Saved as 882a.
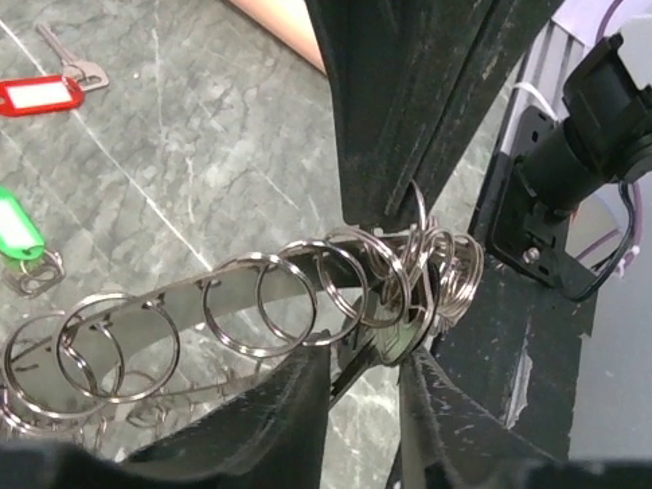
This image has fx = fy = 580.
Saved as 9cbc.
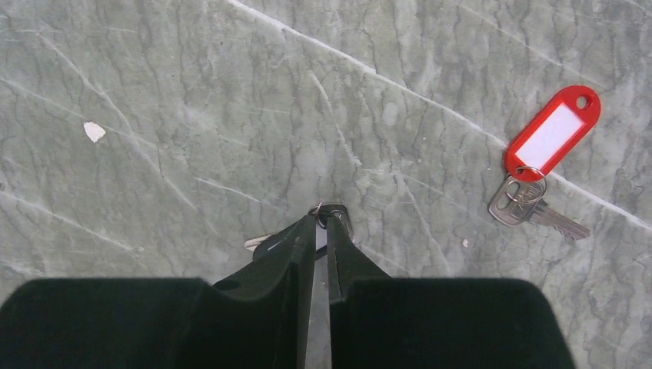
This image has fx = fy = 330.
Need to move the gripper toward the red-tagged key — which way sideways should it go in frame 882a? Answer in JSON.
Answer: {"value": "left"}
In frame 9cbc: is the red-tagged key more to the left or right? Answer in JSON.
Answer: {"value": "right"}
